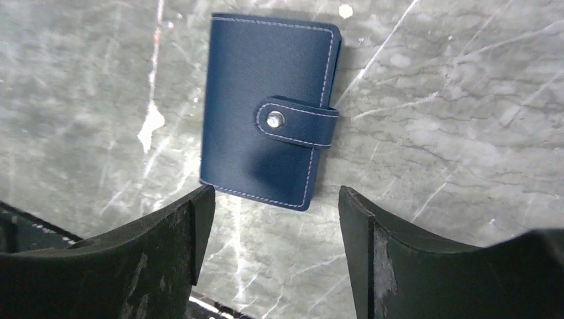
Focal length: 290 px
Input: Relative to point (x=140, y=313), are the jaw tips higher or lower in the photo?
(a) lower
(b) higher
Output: b
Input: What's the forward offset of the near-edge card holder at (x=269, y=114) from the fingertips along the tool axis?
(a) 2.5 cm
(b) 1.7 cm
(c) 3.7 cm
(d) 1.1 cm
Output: c
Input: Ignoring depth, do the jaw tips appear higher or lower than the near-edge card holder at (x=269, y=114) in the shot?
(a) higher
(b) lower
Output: b
